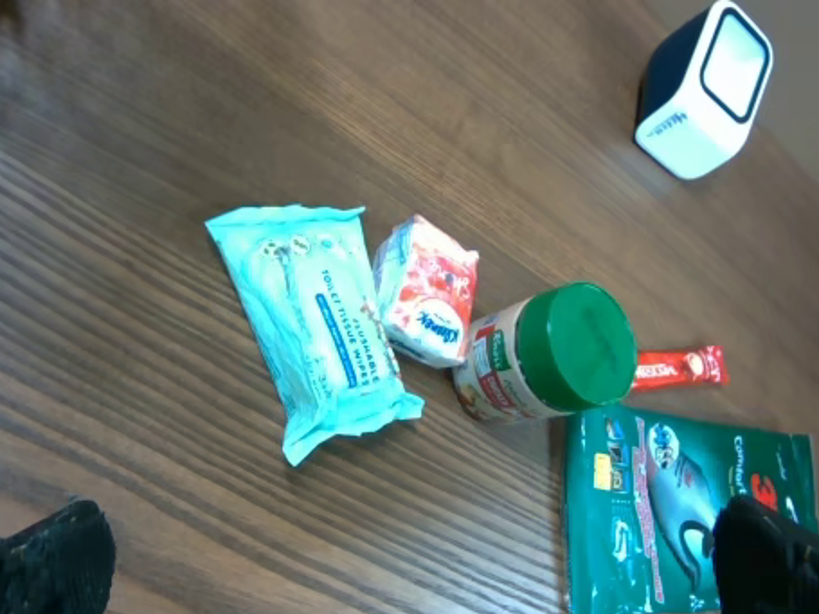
### Which side of the image has the white barcode scanner at x=708, y=71 in it, left or right?
right

### Does the white barcode scanner at x=708, y=71 miss out on being the more distant of it and the green-lidded jar at x=548, y=368 from the lens?
no

### Which side of the green-lidded jar at x=548, y=368 would I tap, right or left as seen in the image, to move it closer to the small red-and-white packet at x=688, y=368?
left

### Looking at a transparency of this image from the side where it reads correctly, is the green-lidded jar at x=548, y=368 to the left or right?
right

### Say someone nudges the white barcode scanner at x=708, y=71 straight away from the middle of the picture. Would it slide right or left?
right

### If the teal wipes pack at x=292, y=249 and the small red-and-white packet at x=688, y=368 were packed in a box in reverse order from how the photo shows them, which side would the teal wipes pack at x=292, y=249 be on, left or right?
right

